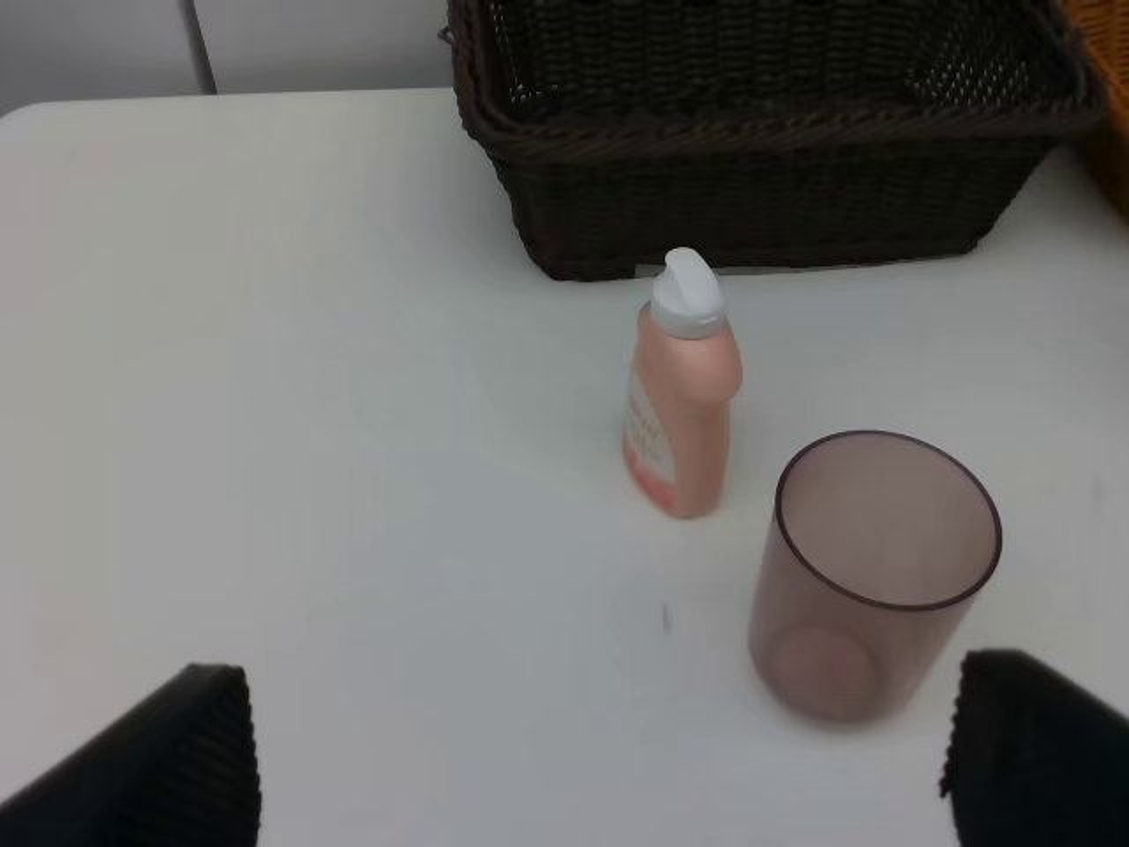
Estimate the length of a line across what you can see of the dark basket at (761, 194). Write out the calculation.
True size ≈ 26.1 cm
Opposite edges: (477, 141), (1062, 141)
Apparent size = 1062 - 477 = 585 px
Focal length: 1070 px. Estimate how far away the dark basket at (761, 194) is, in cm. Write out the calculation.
Depth = focal length × true size / apparent size = 1070 × 26.1 / 585 = 47.7 cm
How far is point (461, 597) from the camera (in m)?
0.44
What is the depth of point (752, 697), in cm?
41.0
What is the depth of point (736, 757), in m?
0.40
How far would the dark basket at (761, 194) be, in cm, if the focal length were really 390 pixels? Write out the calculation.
Depth = focal length × true size / apparent size = 390 × 26.1 / 585 = 17.4 cm
